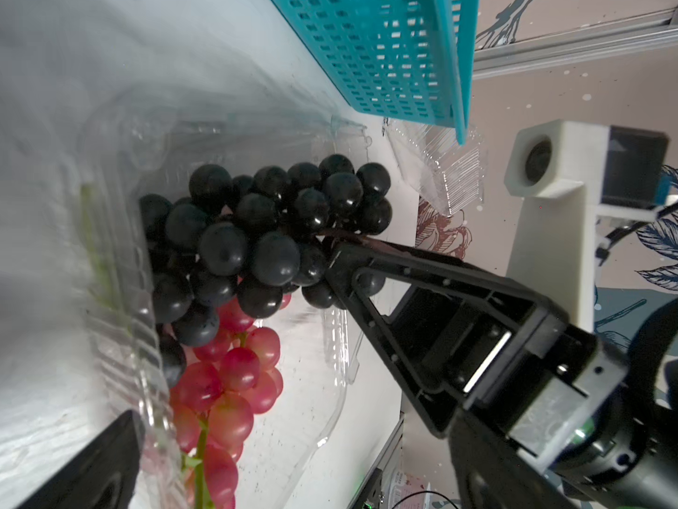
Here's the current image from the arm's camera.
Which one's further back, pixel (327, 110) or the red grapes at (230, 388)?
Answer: pixel (327, 110)
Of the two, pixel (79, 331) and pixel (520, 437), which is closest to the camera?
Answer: pixel (79, 331)
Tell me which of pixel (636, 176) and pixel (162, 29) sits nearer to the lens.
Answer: pixel (162, 29)
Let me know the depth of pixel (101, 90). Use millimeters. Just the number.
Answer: 105
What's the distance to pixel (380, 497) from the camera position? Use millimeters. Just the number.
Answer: 530
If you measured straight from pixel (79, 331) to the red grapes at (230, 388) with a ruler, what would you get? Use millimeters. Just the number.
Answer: 67
